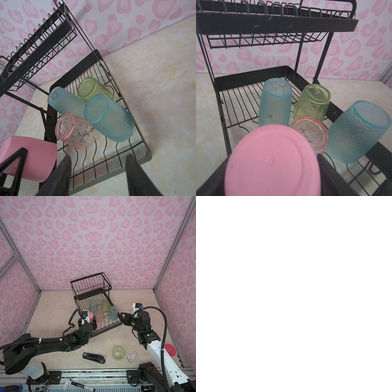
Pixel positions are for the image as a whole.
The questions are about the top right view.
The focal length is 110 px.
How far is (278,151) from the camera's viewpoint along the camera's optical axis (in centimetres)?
7.2

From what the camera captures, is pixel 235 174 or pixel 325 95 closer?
pixel 235 174

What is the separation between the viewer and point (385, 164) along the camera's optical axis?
0.26 meters

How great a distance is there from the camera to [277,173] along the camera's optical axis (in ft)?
0.21

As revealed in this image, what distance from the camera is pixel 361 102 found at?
0.757 feet

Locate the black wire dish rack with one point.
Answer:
[274,25]

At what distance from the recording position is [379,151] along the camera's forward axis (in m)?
0.26

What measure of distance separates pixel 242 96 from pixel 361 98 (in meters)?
0.48

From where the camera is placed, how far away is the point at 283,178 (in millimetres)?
63

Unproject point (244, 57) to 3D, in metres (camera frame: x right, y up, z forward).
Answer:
(-0.223, 0.169, 0.461)

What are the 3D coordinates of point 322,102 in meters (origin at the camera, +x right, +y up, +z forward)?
(0.059, -0.008, 0.251)

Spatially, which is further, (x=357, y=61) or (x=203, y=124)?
(x=357, y=61)

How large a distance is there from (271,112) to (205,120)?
0.21 m

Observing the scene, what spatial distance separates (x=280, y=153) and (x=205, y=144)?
26.6 cm

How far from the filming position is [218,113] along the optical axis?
29.6 centimetres

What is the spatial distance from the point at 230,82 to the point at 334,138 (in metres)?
0.34

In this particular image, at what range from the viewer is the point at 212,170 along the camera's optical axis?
0.656ft

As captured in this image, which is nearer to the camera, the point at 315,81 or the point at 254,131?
the point at 254,131

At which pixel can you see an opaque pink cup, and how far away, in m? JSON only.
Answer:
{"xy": [271, 162], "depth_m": 0.067}
